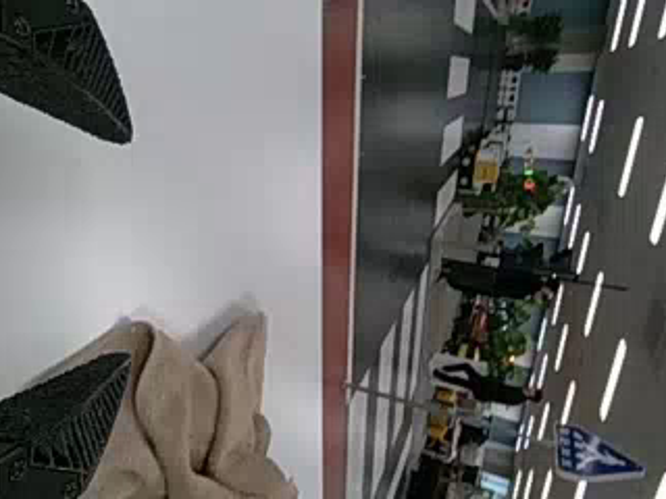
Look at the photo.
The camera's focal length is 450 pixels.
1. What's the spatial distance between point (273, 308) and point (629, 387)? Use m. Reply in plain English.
The distance of point (273, 308) from point (629, 387) is about 6.816 metres.
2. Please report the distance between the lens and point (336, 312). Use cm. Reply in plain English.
The z-distance from the camera to point (336, 312) is 323.4 centimetres.
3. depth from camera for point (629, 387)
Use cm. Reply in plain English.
Point (629, 387) sits 589.5 centimetres from the camera.
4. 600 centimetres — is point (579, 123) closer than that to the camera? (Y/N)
N
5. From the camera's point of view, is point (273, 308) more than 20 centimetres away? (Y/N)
Y
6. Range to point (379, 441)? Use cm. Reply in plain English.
Point (379, 441) sits 531.5 centimetres from the camera.
